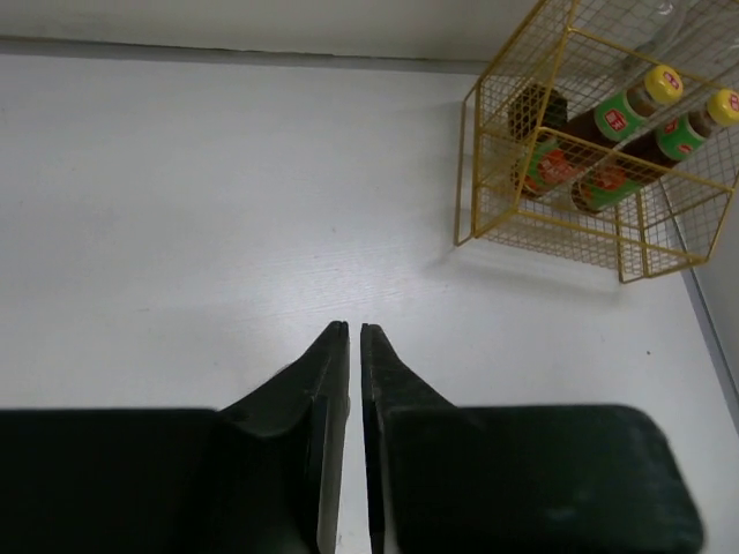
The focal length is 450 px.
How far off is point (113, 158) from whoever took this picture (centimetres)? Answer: About 44.6 cm from the camera.
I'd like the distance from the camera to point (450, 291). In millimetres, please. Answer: It's roughly 524 mm from the lens.
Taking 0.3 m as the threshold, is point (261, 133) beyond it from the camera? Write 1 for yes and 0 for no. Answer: 1
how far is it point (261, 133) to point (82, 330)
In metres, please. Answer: Straight line: 0.270 m.
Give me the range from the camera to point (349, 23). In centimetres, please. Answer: 52.9 cm, roughly.
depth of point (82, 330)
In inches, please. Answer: Approximately 15.7 in.
